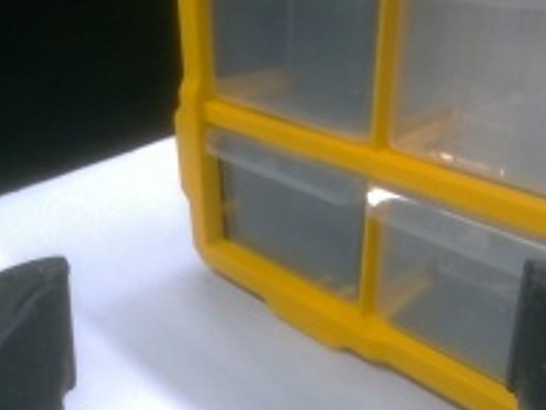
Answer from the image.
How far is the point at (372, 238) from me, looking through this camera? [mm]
about 312 mm

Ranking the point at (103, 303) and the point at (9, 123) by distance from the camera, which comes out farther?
the point at (9, 123)

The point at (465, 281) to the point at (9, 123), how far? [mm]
about 422 mm

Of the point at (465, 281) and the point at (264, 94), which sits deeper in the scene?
the point at (264, 94)

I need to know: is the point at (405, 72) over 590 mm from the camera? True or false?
false

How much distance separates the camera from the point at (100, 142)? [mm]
about 604 mm

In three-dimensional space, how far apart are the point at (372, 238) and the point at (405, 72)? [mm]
about 84 mm

